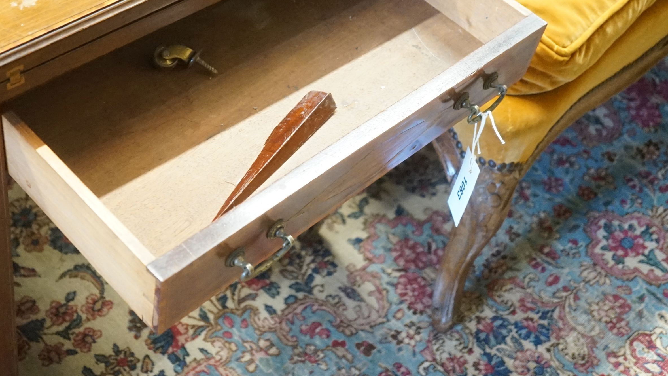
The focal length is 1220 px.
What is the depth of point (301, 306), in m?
1.505
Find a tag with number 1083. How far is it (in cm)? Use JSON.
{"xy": [463, 186], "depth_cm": 121.1}
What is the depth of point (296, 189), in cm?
98.7
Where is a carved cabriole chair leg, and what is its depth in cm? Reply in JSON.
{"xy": [469, 227], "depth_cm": 139.5}
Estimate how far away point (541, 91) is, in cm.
131.3
